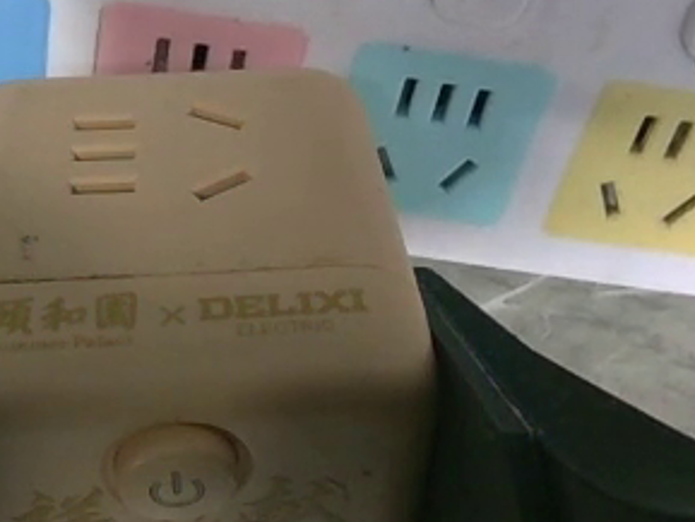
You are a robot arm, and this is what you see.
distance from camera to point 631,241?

201 millimeters

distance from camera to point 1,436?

103 millimeters

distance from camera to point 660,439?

86 millimeters

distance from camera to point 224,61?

170 millimeters

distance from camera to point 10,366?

102 millimeters

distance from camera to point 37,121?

130 millimeters

